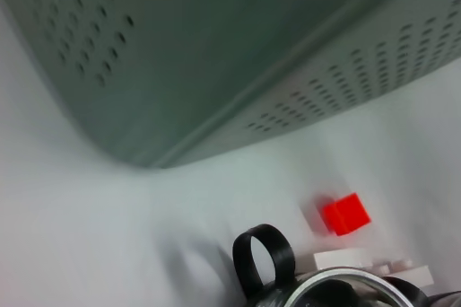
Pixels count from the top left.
Taking the red cube at pixel (x=345, y=213) as reference, does the storage bin at pixel (x=230, y=21) lie to the right or left of it in the picture?
left

Hey, can you tell me whether the red cube at pixel (x=345, y=213) is closer to the camera or farther from it than the storage bin at pixel (x=230, y=21)?
farther

in the photo, does the storage bin at pixel (x=230, y=21) have to go down or up to get to the red cube at pixel (x=345, y=213)?
down

